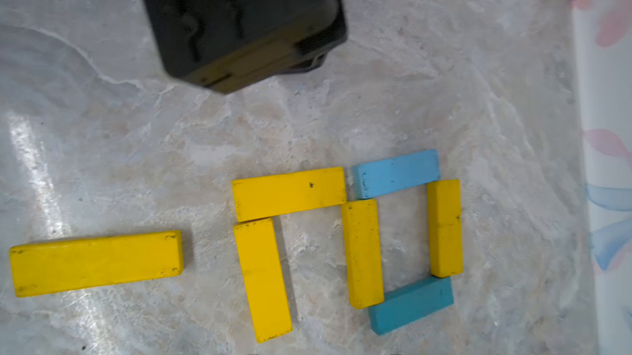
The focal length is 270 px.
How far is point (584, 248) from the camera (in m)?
0.372
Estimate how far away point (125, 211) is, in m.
0.192
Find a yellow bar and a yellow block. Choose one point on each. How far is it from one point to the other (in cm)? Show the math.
Yellow bar: pixel (273, 195), depth ≈ 21.5 cm
Yellow block: pixel (57, 266), depth ≈ 16.9 cm
Offset across the image ≈ 13.3 cm
Depth offset = 21.5 − 16.9 = 4.6 cm
Distance = √(offset across the image² + depth offset²) = √(13.3² + 4.6²) = 14.1 cm
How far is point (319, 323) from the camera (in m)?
0.249
